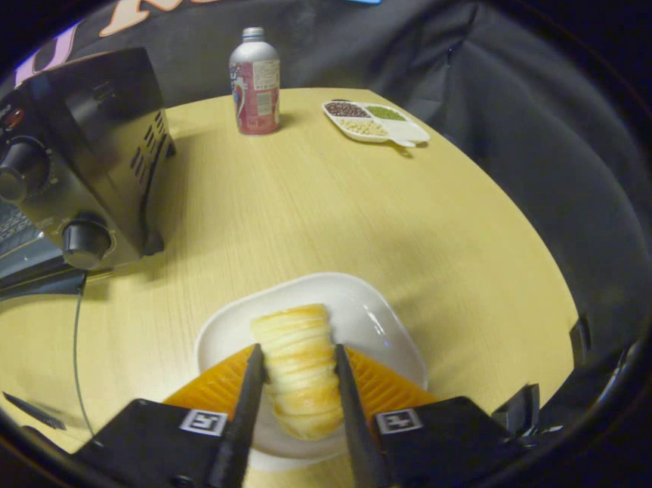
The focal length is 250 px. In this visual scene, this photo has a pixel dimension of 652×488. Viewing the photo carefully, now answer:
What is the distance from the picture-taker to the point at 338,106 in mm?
369

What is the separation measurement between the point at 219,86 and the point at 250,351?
617mm

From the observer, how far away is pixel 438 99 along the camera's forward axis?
62.3 centimetres

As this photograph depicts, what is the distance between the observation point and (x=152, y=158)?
0.19m

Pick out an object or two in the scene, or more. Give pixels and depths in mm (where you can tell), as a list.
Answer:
- white plate (376, 317): 169 mm
- black toaster oven (64, 166)
- round wooden table (344, 210): 236 mm
- thin cable (75, 354)
- golden ridged pastry roll (298, 361): 123 mm

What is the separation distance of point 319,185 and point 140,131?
19.1cm

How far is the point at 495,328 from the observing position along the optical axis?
0.582ft

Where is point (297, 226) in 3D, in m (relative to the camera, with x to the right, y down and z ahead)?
(-0.025, -0.018, 0.218)

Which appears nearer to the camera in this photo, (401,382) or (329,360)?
(401,382)

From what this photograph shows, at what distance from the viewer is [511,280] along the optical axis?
0.21 metres

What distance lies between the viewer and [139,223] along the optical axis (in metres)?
0.15

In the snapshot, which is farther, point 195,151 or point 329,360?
point 195,151

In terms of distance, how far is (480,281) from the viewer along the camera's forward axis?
206mm

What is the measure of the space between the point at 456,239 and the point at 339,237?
125 mm

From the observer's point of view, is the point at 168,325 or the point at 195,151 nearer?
the point at 168,325

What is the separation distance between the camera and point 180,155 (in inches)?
10.85

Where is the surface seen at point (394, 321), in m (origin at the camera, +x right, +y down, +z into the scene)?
(0.052, 0.065, 0.169)

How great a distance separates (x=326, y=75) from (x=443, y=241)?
558 millimetres
